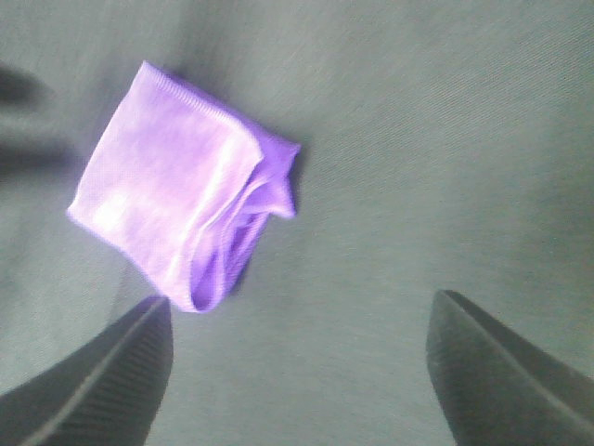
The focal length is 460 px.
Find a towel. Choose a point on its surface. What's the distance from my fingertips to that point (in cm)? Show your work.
Where the fingertips would meet: at (297, 327), depth ≈ 12.0 cm
Towel: at (175, 217), depth ≈ 37.6 cm
Ahead = object depth - fingertip depth = 37.6 - 12.0 = 25.6 cm
Right of the fingertips ≈ -9.8 cm
Down from the fingertips ≈ -2.2 cm
Distance = √(ahead² + right² + down²) = √(25.6² + (-9.8)² + (-2.2)²) = 27.5 cm
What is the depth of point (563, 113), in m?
0.324
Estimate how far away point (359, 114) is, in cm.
36.0
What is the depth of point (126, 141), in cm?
38.8
